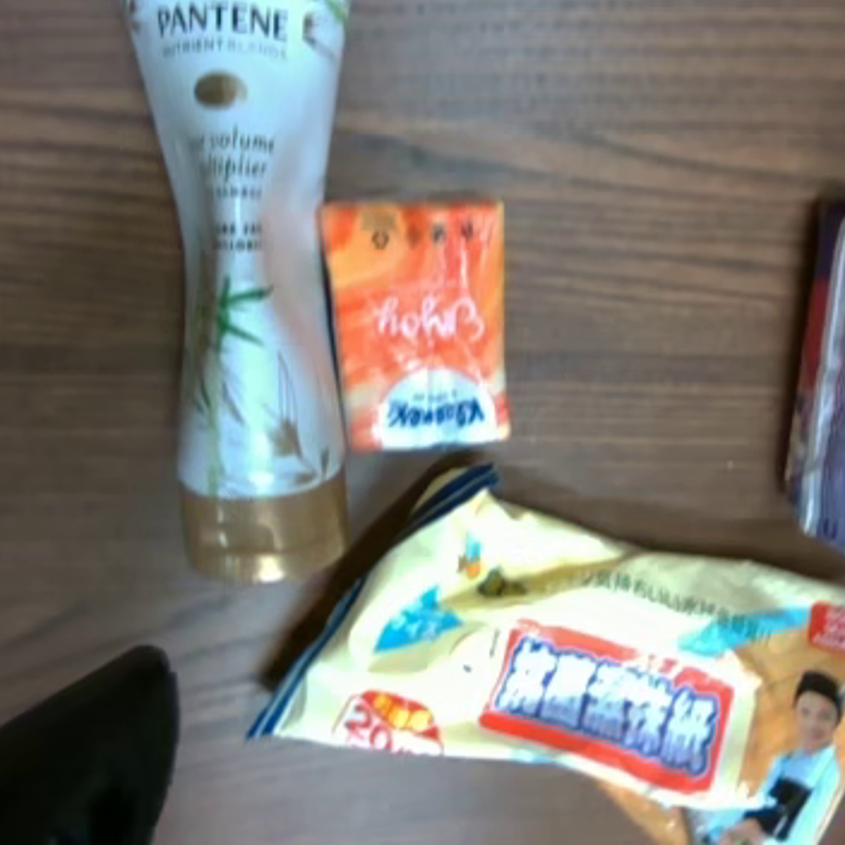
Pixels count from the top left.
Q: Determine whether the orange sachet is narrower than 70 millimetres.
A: yes
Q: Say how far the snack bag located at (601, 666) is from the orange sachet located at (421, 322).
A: ~137 millimetres
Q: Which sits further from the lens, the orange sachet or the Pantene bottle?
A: the orange sachet
